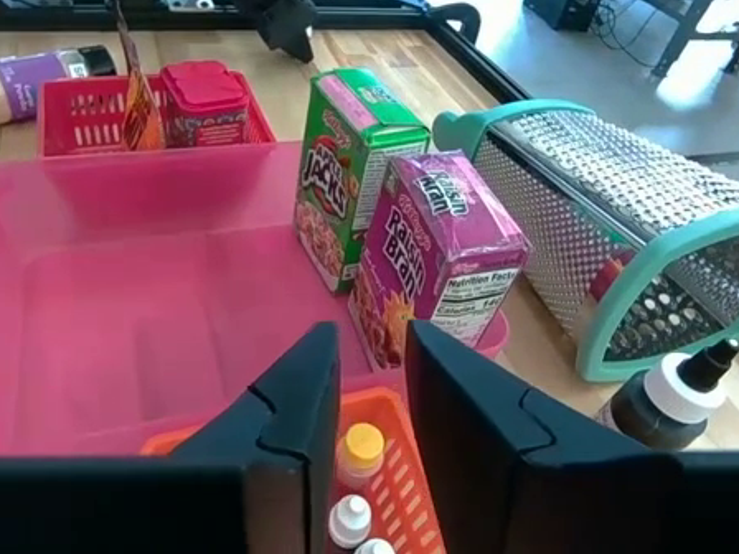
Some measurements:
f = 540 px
Q: Looking at the image, is the grater to the left or to the right of the gripper's fingertips?
a: right
b: left
A: a
Q: For a robot that picked up the small white-capped bottle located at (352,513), which way would it carry it to reach the grater, left or right in the frame?
a: right
b: left
A: a
Q: in the photo, does the grater have to go down or up to get to the small white-capped bottle?
a: up
b: down
A: b
Q: If the camera-carrying gripper advances 4.4 centimetres, do the fingertips stop short of the point even with the small white-capped bottle?
a: No
b: Yes
A: b
